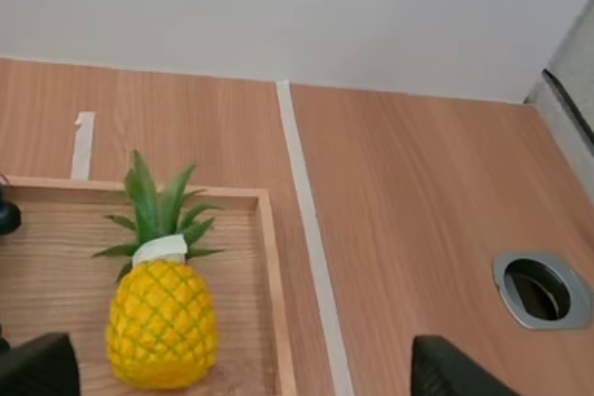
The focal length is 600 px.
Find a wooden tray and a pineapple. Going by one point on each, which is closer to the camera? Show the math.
Wooden tray: at (42, 285), depth ≈ 35.5 cm
Pineapple: at (163, 320), depth ≈ 29.7 cm
Comparison: 29.7 < 35.5
Closer: pineapple
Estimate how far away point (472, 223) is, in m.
0.49
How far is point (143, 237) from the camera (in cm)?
33.7
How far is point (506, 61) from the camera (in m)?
0.58
